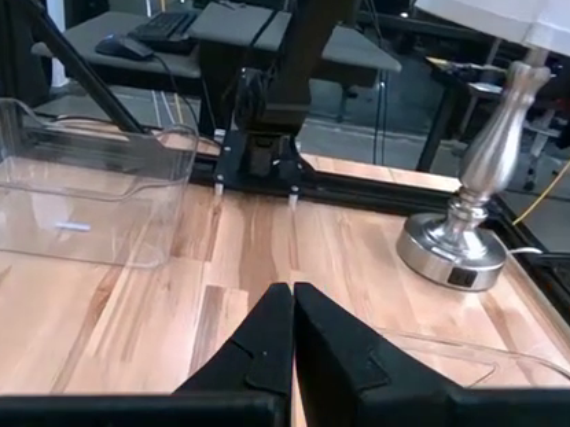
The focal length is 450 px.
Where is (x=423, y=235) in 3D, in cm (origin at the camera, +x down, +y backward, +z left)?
(2.8, -56.1, -17.0)

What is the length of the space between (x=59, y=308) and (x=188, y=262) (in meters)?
0.139

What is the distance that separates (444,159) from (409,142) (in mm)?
335

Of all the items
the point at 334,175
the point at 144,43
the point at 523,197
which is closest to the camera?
the point at 334,175

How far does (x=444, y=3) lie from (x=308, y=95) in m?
0.194

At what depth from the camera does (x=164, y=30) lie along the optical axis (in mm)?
1108

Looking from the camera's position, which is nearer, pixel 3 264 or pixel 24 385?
pixel 24 385

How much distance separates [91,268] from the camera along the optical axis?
0.441 m

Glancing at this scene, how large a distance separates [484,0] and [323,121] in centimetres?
341.2

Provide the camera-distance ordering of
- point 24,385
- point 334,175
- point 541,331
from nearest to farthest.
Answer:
1. point 24,385
2. point 541,331
3. point 334,175

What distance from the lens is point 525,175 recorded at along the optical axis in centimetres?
343.5

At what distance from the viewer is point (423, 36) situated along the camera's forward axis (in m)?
3.472

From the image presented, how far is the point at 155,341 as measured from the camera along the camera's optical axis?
0.376m

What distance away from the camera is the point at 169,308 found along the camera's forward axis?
0.414 metres

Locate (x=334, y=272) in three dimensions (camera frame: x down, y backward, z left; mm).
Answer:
(68, -514, -56)

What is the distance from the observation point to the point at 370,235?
605 mm

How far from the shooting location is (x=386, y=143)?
354.5 cm

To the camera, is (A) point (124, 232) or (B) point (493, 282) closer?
(A) point (124, 232)

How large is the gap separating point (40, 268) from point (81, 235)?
0.168 feet

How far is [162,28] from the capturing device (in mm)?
1139

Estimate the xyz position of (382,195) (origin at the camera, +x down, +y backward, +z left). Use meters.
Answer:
(-0.027, -0.693, -0.148)

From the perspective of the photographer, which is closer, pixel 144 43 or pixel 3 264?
pixel 3 264

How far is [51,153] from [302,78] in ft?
1.210
